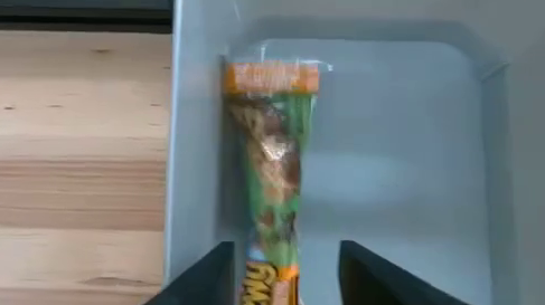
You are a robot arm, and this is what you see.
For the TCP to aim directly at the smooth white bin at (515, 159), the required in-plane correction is 107 mm right and 13 mm up.
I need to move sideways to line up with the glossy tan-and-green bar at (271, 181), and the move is 5 mm left.
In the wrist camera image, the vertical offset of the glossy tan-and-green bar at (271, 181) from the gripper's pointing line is 20 mm up.
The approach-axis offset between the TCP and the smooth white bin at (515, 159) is 60 mm.
